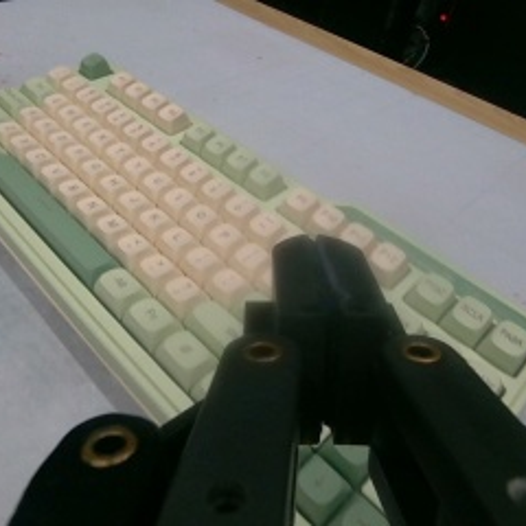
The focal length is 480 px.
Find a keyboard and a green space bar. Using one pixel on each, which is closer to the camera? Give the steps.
Keyboard: at (139, 213), depth ≈ 25.0 cm
Green space bar: at (75, 246), depth ≈ 22.7 cm
Depths: 22.7 < 25.0
Closer to the camera: green space bar
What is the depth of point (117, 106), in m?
0.31
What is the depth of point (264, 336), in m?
0.08
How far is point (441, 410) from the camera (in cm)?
6.1
